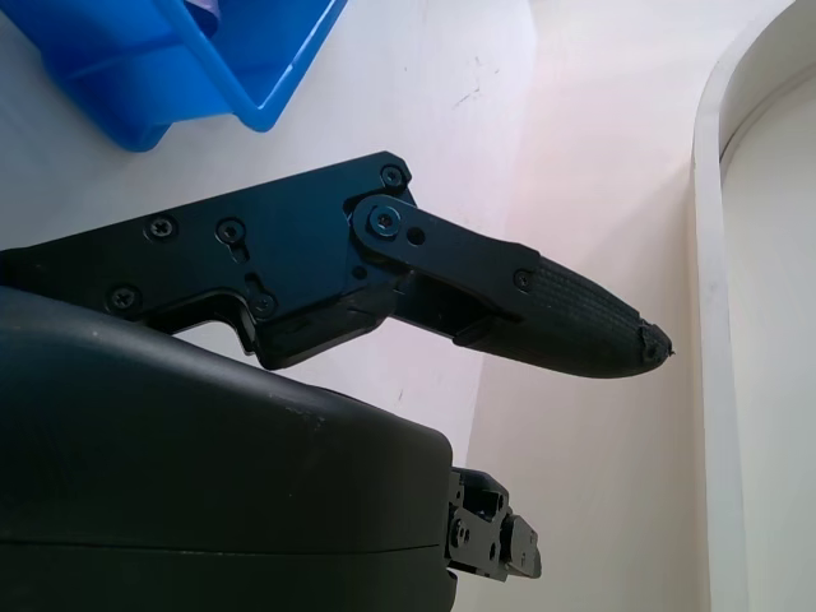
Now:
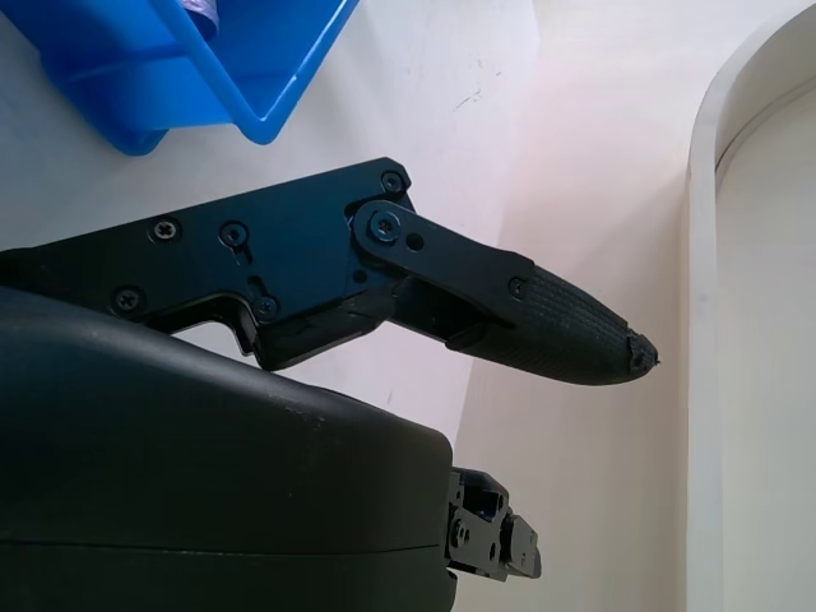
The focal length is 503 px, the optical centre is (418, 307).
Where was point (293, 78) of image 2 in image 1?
[290, 67]
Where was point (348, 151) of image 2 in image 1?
[349, 148]
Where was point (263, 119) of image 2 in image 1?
[261, 107]
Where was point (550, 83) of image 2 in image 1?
[550, 81]
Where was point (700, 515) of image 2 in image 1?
[717, 505]
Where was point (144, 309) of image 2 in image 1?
on the gripper
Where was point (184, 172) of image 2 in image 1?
[186, 169]
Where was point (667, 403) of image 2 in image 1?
[679, 395]
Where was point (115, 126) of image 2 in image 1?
[116, 123]
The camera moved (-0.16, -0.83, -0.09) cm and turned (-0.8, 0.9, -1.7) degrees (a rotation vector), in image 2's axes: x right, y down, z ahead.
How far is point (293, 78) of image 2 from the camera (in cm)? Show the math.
In image 1: (290, 67)
Lens distortion: small
With the camera's turn undone = (290, 67) rotated by (0.8, -0.9, 1.7) degrees = (288, 53)
Disparity in y = 53 - 78 = -25 px
Pixels from centre = 53 - 307 = -254 px
Depth = (focal length · move down - pixels from centre · move ahead) / disparity = (503 · (-0.83) - (-254) · (-0.09)) / (-25) = (-417.49 - 22.86) / (-25) = -440.35 / (-25) = 17.6 cm
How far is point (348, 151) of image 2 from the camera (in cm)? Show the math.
In image 1: (349, 148)
Lens distortion: small
With the camera's turn undone = (349, 148) rotated by (0.8, -0.9, 1.7) degrees = (345, 138)
Disparity in y = 138 - 151 = -13 px
Pixels from centre = 138 - 307 = -169 px
Depth = (focal length · move down - pixels from centre · move ahead) / disparity = (503 · (-0.83) - (-169) · (-0.09)) / (-13) = (-417.49 - 15.21) / (-13) = -432.7 / (-13) = 33.3 cm
